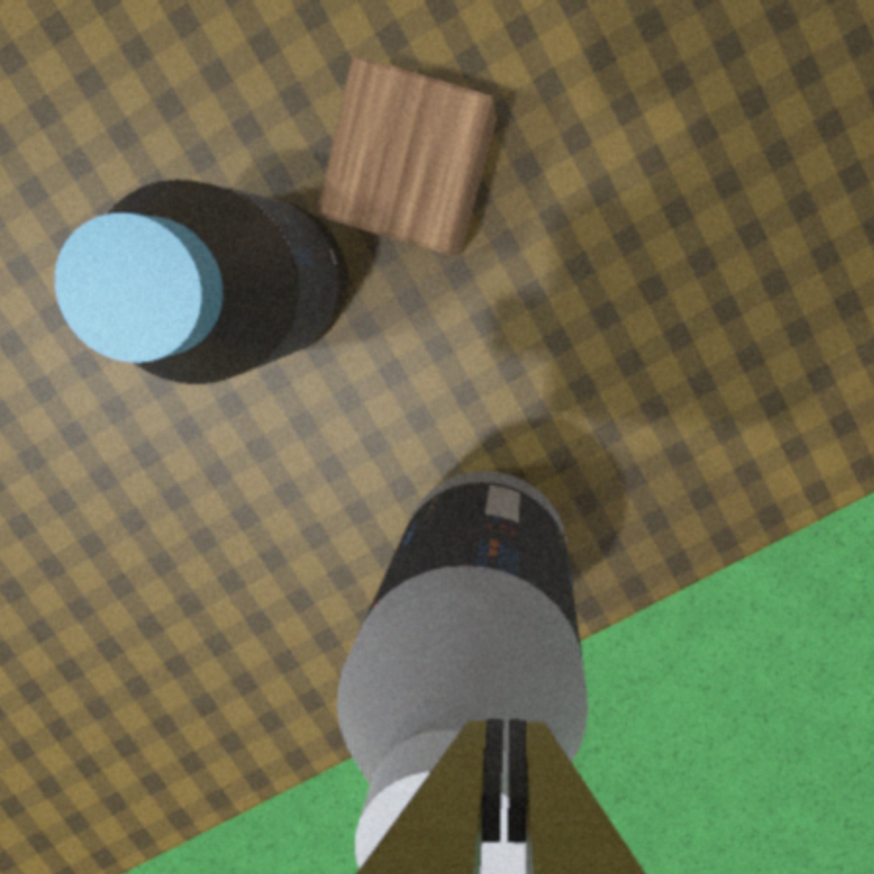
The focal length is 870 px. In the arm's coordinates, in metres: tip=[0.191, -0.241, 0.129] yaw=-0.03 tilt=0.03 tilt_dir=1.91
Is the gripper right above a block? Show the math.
Block: at (406, 156)
Where the gripper would land: (518, 457)
Offset right in the picture ~ -0.032 m
Offset up in the picture ~ 0.092 m
Picture right, in the arm's axes = (cos(yaw), sin(yaw)) = (cos(-0.03), sin(-0.03)) = (1.000, -0.030)
Picture up, in the arm's axes = (-sin(yaw), cos(yaw)) = (0.030, 1.000)
Move = offset right * picture right + offset up * picture up = -0.032 * (1.000, -0.030) + 0.092 * (0.030, 1.000) = (-0.029, 0.093) m
Goal = tip + move = (0.191, -0.241) + (-0.029, 0.093) = (0.162, -0.148) m
Length of the move = sqrt((-0.029)**2 + 0.093**2) = 0.097 m
Lined up (within 0.02 m)? 0.097 >= 0.02, so no
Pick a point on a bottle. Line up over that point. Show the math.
Bottle: at (465, 651)
Where the gripper would land: (518, 457)
Offset right in the picture ~ -0.010 m
Offset up in the picture ~ -0.012 m
Picture right, in the arm's axes = (cos(yaw), sin(yaw)) = (cos(-0.03), sin(-0.03)) = (1.000, -0.030)
Picture up, in the arm's axes = (-sin(yaw), cos(yaw)) = (0.030, 1.000)
Move = offset right * picture right + offset up * picture up = -0.010 * (1.000, -0.030) + (-0.012) * (0.030, 1.000) = (-0.010, -0.012) m
Goal = tip + move = (0.191, -0.241) + (-0.010, -0.012) = (0.181, -0.253) m
Length of the move = sqrt((-0.010)**2 + (-0.012)**2) = 0.016 m
Lined up already (within 0.02 m)? 0.016 < 0.02, so yes
